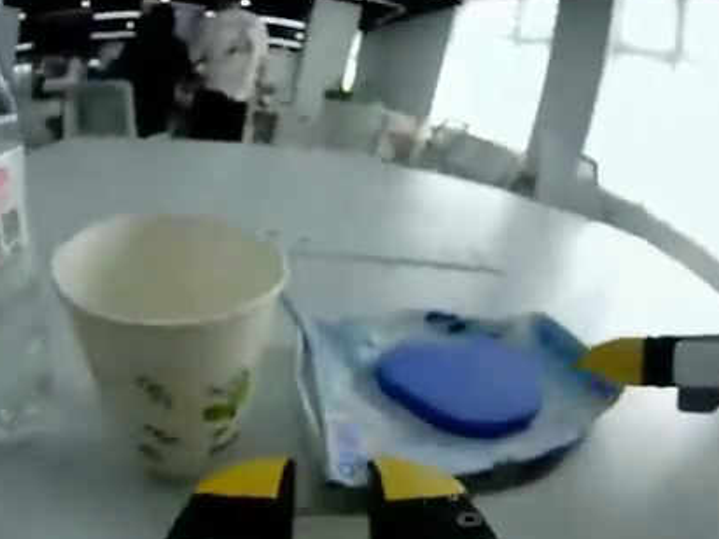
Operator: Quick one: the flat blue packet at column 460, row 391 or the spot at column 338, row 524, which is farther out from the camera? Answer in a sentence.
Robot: It's the flat blue packet at column 460, row 391.
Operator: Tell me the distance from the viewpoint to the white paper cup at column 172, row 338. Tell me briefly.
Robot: Roughly 0.078 m.
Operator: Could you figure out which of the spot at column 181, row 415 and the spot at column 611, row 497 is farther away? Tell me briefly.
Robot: Farther: the spot at column 611, row 497
